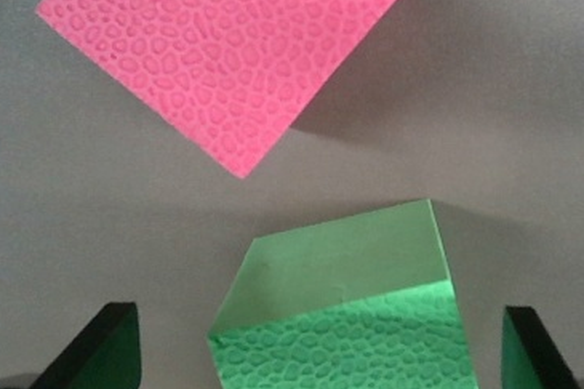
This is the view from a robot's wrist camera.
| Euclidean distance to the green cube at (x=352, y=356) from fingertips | 1 in. |
